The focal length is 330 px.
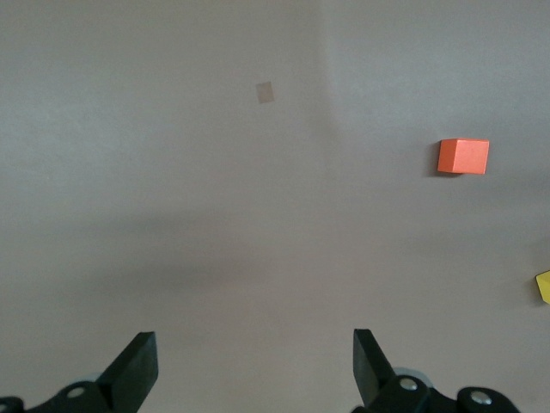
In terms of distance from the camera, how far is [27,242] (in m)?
0.544

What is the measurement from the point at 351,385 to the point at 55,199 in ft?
1.952

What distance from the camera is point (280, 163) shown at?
1.718ft

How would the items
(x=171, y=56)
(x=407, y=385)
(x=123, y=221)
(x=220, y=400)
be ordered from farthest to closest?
1. (x=220, y=400)
2. (x=123, y=221)
3. (x=171, y=56)
4. (x=407, y=385)

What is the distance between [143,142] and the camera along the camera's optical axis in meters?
0.517

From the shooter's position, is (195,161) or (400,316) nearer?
(195,161)

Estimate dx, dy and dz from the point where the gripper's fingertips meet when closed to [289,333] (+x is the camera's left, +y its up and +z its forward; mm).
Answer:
(-30, -150, 410)

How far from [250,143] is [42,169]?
1.093 ft

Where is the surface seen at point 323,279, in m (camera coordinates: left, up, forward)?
(-0.077, -0.115, 0.557)

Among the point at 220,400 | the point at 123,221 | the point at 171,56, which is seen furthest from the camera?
the point at 220,400

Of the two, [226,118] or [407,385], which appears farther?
[226,118]

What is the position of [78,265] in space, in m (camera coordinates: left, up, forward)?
(0.332, -0.092, 0.551)

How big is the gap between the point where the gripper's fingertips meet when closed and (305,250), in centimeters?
38.9

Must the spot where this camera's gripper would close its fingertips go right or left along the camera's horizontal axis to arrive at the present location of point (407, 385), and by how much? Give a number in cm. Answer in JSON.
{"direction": "right", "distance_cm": 5.0}

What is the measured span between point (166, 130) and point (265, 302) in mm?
322

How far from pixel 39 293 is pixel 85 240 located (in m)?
0.128

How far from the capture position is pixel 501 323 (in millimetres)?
574

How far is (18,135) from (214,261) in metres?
0.363

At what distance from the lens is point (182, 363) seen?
584 mm

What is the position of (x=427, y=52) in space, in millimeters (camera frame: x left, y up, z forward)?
(-225, 237, 496)

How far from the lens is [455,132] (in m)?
0.517

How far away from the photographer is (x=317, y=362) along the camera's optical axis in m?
0.585

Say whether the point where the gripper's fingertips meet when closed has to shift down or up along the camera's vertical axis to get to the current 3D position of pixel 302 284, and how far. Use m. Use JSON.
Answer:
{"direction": "down", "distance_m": 0.062}

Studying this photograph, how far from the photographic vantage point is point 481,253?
55.1 centimetres

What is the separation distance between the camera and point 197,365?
0.584m

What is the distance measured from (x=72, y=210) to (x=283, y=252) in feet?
1.143
